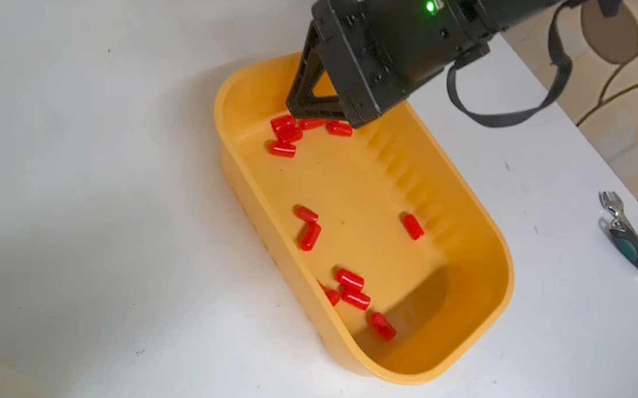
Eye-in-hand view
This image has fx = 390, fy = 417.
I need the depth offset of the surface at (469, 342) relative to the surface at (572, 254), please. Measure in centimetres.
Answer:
-16.2cm
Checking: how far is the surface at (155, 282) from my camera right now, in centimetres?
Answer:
27.1cm
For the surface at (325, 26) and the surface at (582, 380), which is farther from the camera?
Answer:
the surface at (582, 380)
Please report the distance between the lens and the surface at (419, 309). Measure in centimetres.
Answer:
32.3cm
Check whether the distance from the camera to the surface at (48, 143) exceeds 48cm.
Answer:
no
